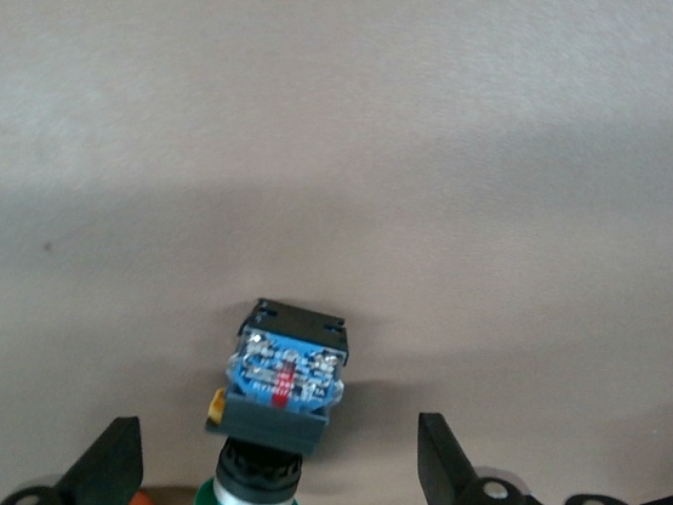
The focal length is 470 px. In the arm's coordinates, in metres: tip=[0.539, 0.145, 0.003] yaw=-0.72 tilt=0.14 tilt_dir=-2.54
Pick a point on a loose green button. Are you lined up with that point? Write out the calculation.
Loose green button: at (277, 419)
Going straight down, the gripper lands at: (282, 425)
Gap right in the picture ≈ 0.001 m
Gap up in the picture ≈ 0.011 m
Picture right, in the arm's axes = (cos(yaw), sin(yaw)) = (cos(-0.72), sin(-0.72)) = (0.752, -0.659)
Picture up, in the arm's axes = (-sin(yaw), cos(yaw)) = (0.659, 0.752)
Move = gap right * picture right + gap up * picture up = 0.001 * (0.752, -0.659) + 0.011 * (0.659, 0.752) = (0.008, 0.008) m
New position = tip + move = (0.539, 0.145) + (0.008, 0.008) = (0.547, 0.153) m
Length of the move = sqrt(0.008^2 + 0.008^2) = 0.011 m
Lined up (within 0.02 m)? 0.011 < 0.02, so yes
